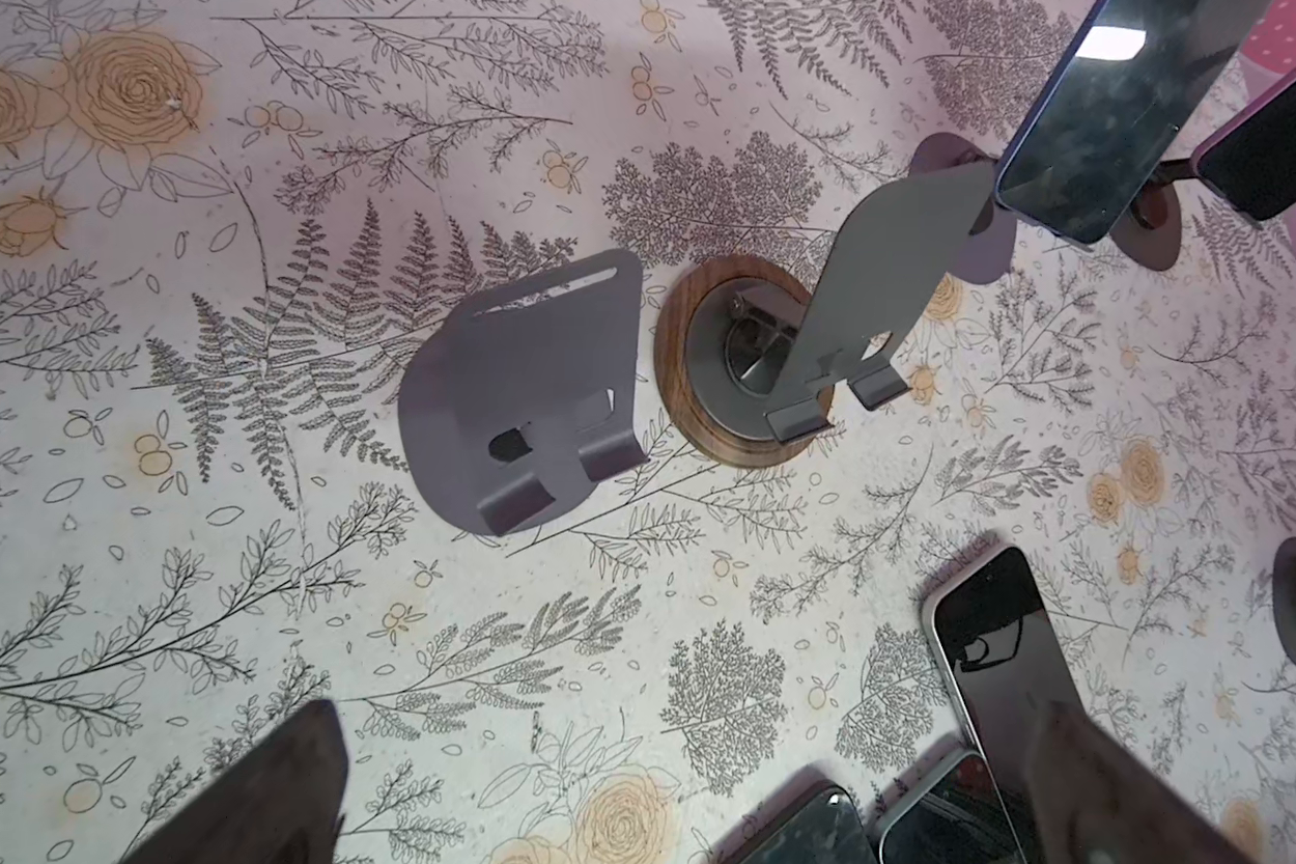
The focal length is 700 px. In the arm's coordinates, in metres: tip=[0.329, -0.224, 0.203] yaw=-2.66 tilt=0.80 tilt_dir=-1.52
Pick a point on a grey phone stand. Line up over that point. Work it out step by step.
Grey phone stand: pixel (524, 375)
Where the gripper would land: (483, 607)
Offset right in the image ≈ -0.006 m, after correcting for the viewing angle (in raw pixels, the point is right of the landing spot)
Offset up in the image ≈ 0.066 m
Image right, in the arm's axes = (cos(yaw), sin(yaw)) = (cos(-2.66), sin(-2.66)) = (-0.886, -0.463)
Image up, in the arm's axes = (-sin(yaw), cos(yaw)) = (0.463, -0.886)
Move = offset right · image right + offset up · image up = -0.006 · (-0.886, -0.463) + 0.066 · (0.463, -0.886) = (0.036, -0.056) m
New position = tip + move = (0.329, -0.224) + (0.036, -0.056) = (0.365, -0.280) m
Length of the move = √(0.036² + (-0.056)²) = 0.067 m
Lined up to begin with (within 0.02 m)? 0.067 ≥ 0.02, so no
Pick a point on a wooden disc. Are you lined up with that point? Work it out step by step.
Wooden disc: pixel (752, 453)
Where the gripper would land: (483, 607)
Offset right in the image ≈ 0.112 m
Offset up in the image ≈ 0.057 m
Image right, in the arm's axes = (cos(yaw), sin(yaw)) = (cos(-2.66), sin(-2.66)) = (-0.886, -0.463)
Image up, in the arm's axes = (-sin(yaw), cos(yaw)) = (0.463, -0.886)
Move = offset right · image right + offset up · image up = 0.112 · (-0.886, -0.463) + 0.057 · (0.463, -0.886) = (-0.073, -0.102) m
New position = tip + move = (0.329, -0.224) + (-0.073, -0.102) = (0.256, -0.326) m
Length of the move = √((-0.073)² + (-0.102)²) = 0.125 m
Lined up (within 0.02 m)? 0.125 ≥ 0.02, so no
